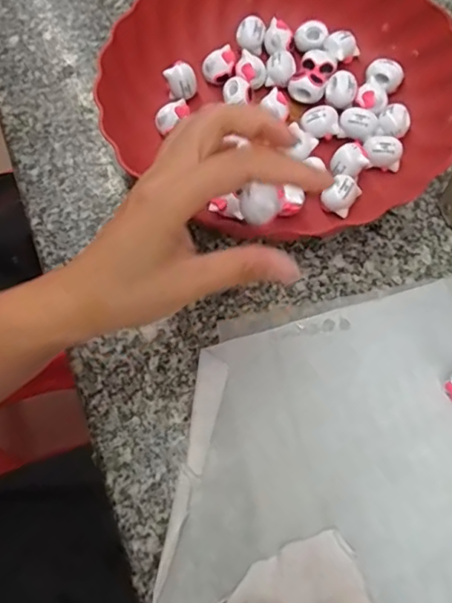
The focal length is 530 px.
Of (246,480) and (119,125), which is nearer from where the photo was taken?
(246,480)

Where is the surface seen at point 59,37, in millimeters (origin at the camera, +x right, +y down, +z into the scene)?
(-142, -224, 449)

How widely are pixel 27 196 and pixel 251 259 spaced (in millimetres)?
218

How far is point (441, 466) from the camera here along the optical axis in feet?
0.971

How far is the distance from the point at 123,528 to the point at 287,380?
124mm

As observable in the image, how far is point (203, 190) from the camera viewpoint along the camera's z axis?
0.219 m

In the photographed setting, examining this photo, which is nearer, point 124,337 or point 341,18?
point 124,337

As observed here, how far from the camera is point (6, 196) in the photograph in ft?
1.959

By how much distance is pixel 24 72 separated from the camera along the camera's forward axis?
43.3cm

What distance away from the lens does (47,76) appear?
16.92 inches

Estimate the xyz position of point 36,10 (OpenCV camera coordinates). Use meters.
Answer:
(-0.166, -0.256, 0.465)

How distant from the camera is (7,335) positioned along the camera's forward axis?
0.249 m

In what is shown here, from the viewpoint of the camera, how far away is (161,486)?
0.299 metres

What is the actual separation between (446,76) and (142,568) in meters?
0.369

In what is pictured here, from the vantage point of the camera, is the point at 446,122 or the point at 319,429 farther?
the point at 446,122

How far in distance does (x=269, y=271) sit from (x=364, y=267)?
0.131m

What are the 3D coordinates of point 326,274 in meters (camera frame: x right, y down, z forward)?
(0.065, -0.017, 0.349)

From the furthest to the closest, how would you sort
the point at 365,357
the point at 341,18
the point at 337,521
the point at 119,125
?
the point at 341,18
the point at 119,125
the point at 365,357
the point at 337,521

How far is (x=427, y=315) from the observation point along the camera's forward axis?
1.083 feet

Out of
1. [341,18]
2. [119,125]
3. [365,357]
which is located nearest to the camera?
[365,357]

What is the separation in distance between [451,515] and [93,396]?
8.29 inches

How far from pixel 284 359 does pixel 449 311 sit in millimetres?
106

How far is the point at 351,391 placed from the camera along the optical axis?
1.034 feet
